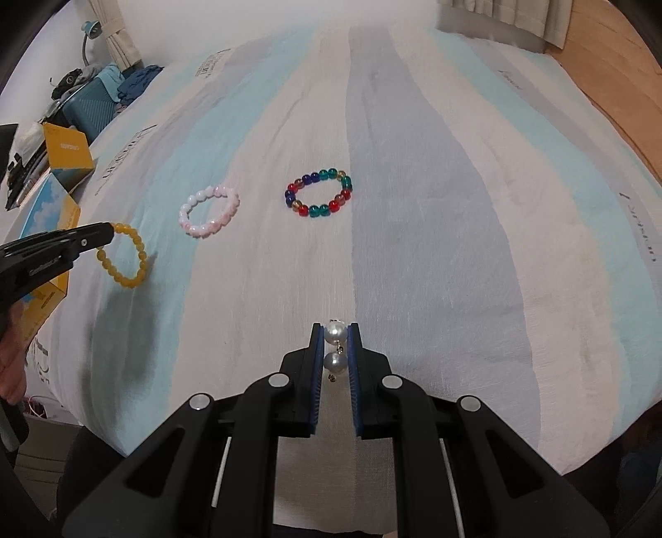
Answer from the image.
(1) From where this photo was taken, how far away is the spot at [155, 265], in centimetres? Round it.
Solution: 22cm
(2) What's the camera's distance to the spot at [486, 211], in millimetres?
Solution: 221mm
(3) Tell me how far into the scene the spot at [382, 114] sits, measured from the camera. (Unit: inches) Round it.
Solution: 13in
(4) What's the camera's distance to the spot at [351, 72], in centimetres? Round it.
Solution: 45cm
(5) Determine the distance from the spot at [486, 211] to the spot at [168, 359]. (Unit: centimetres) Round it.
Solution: 33cm
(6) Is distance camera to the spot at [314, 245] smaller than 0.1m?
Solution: No
